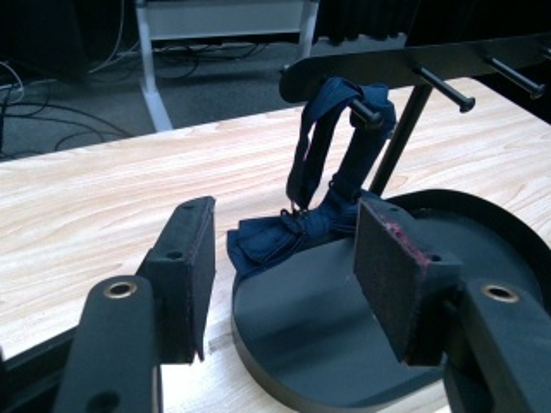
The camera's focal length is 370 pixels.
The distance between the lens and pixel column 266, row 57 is 193 cm.
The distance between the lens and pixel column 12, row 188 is 35 cm.
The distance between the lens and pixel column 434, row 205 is 40 cm.
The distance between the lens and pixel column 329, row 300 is 31 cm.
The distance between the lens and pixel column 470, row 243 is 38 cm.
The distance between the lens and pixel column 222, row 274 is 32 cm.
